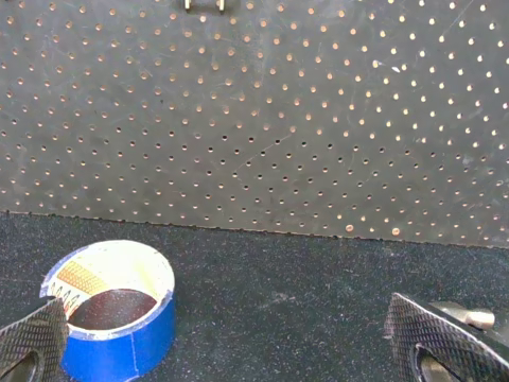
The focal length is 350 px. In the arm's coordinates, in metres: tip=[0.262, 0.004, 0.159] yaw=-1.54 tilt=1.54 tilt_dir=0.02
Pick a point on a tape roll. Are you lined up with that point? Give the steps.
Tape roll: pixel (112, 279)
Going straight down, the gripper lands: below the picture
Offset right in the picture ≈ -0.089 m
Offset up in the picture ≈ 0.143 m
Picture right, in the arm's axes = (cos(yaw), sin(yaw)) = (cos(-1.54), sin(-1.54)) = (0.031, -1.000)
Picture up, in the arm's axes = (-sin(yaw), cos(yaw)) = (1.000, 0.031)
Move = offset right × picture right + offset up × picture up = -0.089 × (0.031, -1.000) + 0.143 × (1.000, 0.031) = (0.140, 0.093) m
Goal = tip + move = (0.262, 0.004) + (0.140, 0.093) = (0.402, 0.097) m
Length of the move = √(0.140² + 0.093²) = 0.168 m
Lined up (within 0.02 m)? 0.168 ≥ 0.02, so no
